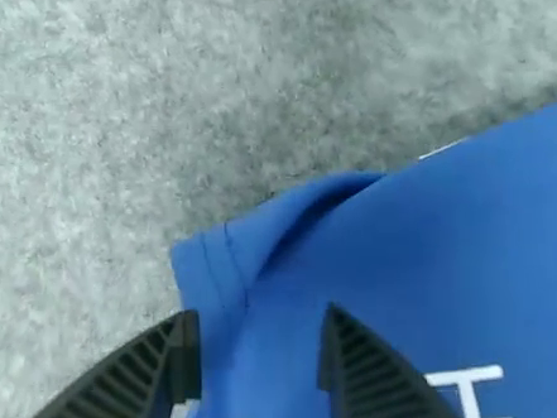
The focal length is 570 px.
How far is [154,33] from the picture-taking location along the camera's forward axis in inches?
6.56

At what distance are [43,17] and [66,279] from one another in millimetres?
79

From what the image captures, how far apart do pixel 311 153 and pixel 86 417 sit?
96mm

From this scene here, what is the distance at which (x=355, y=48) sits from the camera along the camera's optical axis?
0.533ft

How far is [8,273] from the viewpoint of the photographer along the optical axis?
0.548ft

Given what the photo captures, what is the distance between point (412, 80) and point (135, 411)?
4.46 inches

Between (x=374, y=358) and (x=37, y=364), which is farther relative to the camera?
(x=37, y=364)

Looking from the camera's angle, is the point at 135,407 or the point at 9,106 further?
the point at 9,106

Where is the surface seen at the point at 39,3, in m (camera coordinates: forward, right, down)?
(0.170, -0.072, -0.062)

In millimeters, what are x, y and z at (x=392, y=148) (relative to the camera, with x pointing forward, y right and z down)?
(160, 31, -17)

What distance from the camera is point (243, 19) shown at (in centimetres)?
16.5

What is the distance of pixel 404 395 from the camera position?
9.9cm

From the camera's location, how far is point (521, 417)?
0.470ft

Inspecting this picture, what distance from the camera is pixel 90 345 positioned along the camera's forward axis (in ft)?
0.538

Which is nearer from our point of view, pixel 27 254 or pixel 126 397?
pixel 126 397

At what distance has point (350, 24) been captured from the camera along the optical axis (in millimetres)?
163

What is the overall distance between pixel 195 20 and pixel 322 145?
0.052m
